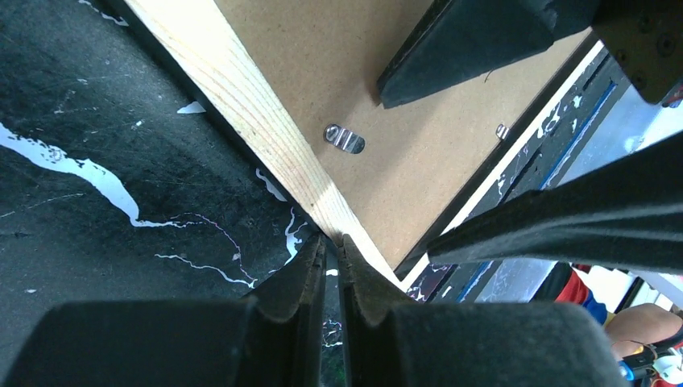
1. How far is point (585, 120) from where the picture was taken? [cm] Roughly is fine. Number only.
41
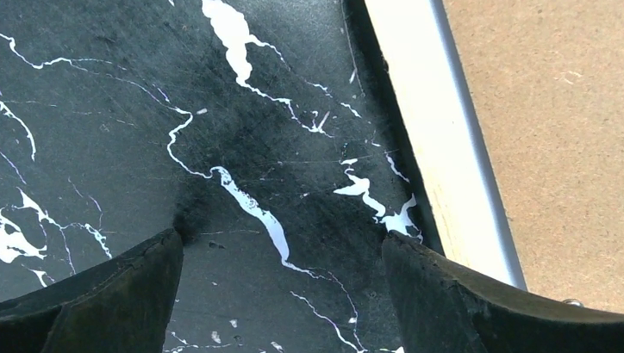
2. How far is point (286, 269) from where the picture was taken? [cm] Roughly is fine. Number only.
15
